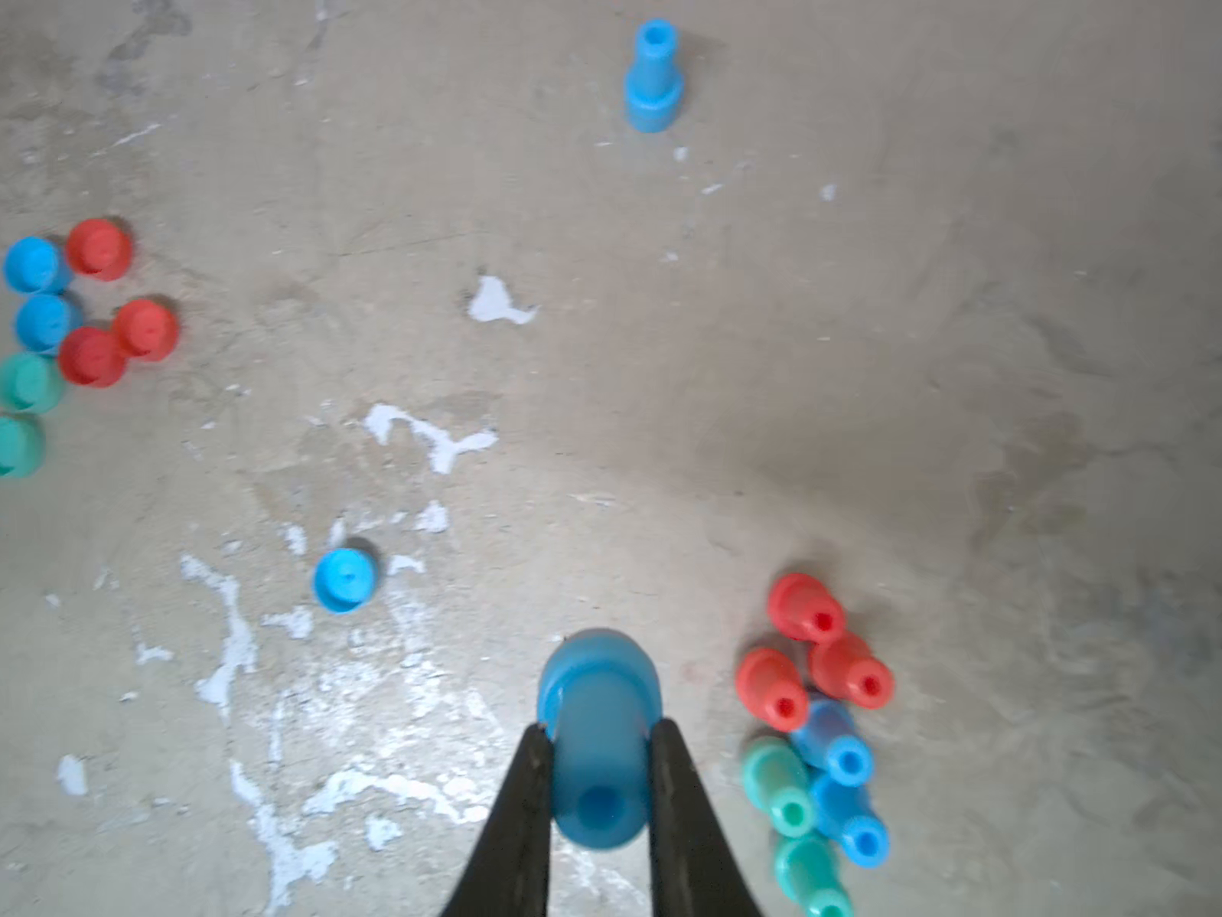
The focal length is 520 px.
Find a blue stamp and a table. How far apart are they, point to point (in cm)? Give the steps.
Blue stamp: at (597, 699), depth ≈ 9.2 cm
Table: at (896, 358), depth ≈ 23.7 cm
Offset across the image ≈ 16.1 cm
Depth offset = 23.7 − 9.2 = 14.5 cm
Distance = √(offset across the image² + depth offset²) = √(16.1² + 14.5²) = 21.7 cm
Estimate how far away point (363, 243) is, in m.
0.247
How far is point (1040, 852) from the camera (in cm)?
21.8
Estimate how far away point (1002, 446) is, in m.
0.233
